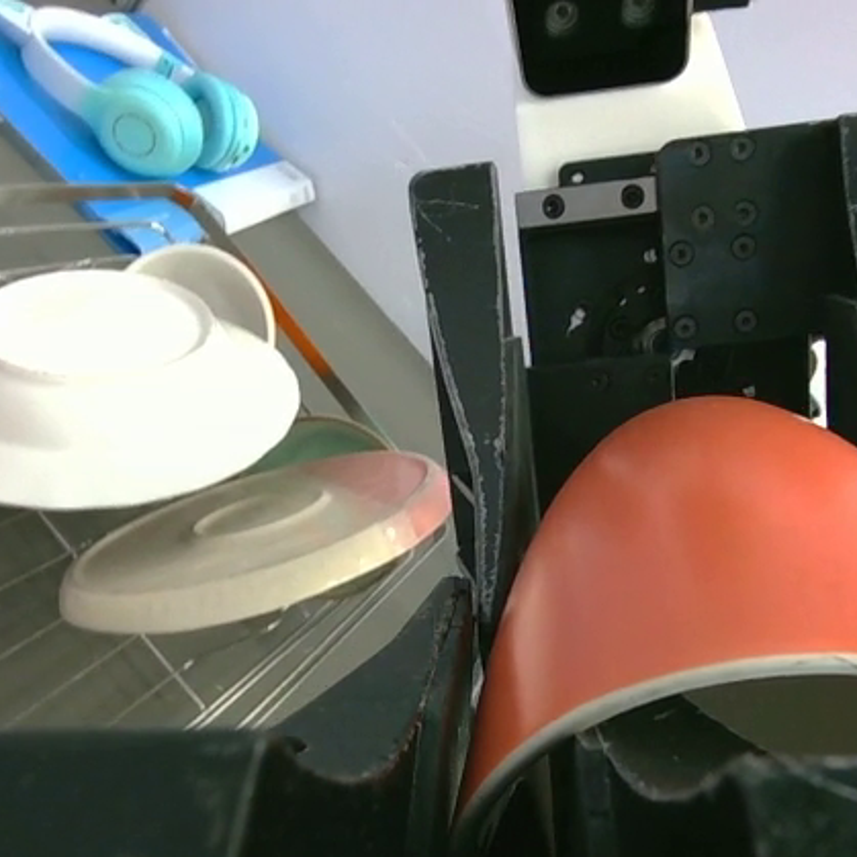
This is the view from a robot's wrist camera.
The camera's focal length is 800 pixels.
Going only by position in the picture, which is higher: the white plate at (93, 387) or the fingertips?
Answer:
the white plate at (93, 387)
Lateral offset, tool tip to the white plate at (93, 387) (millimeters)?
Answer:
196 left
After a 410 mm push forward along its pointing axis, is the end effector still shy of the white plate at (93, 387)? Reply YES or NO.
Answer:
NO
